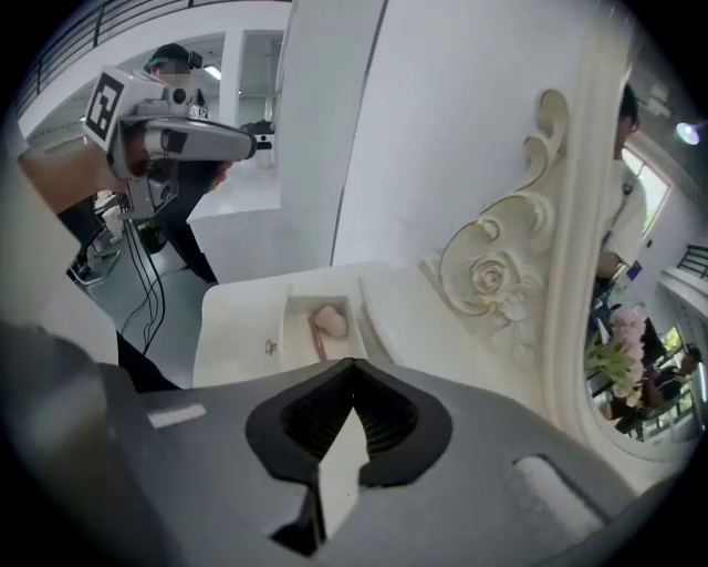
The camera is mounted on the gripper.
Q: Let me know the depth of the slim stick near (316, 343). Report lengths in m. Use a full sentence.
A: The slim stick near (316, 343) sits 0.265 m from the camera.
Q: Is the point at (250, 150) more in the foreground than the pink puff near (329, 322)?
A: Yep
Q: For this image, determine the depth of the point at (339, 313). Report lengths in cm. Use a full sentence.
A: Relative to the camera, the point at (339, 313) sits at a depth of 28.8 cm.
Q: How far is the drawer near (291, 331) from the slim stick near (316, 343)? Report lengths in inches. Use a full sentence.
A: Between the drawer near (291, 331) and the slim stick near (316, 343), the distance is 1.9 in.
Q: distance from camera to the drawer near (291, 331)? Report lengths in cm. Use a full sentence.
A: From where the picture was taken, the drawer near (291, 331) is about 26.8 cm away.
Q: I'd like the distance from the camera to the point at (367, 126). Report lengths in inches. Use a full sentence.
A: Seen from the camera, the point at (367, 126) lies at a depth of 16.1 in.
